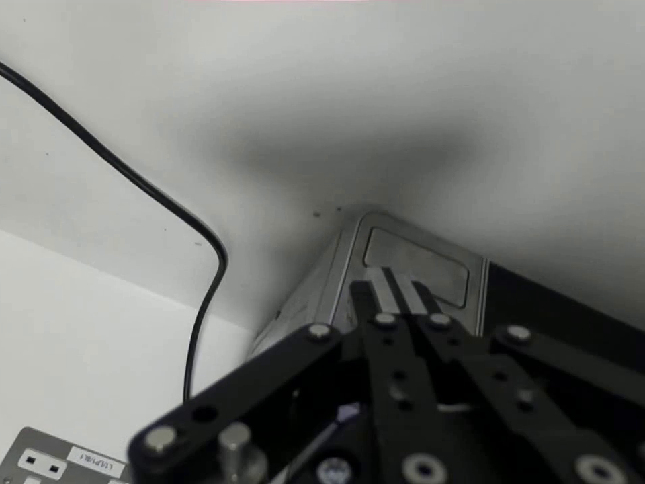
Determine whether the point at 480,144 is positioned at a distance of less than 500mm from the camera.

Yes

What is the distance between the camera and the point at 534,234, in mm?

Close to 262mm.

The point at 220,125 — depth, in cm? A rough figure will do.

Depth: 25cm.

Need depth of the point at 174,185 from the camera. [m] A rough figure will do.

0.31m from the camera.

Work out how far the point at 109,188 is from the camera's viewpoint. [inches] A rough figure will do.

Maybe 13in.

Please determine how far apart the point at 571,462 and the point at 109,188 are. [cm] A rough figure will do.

Estimated: 34cm.

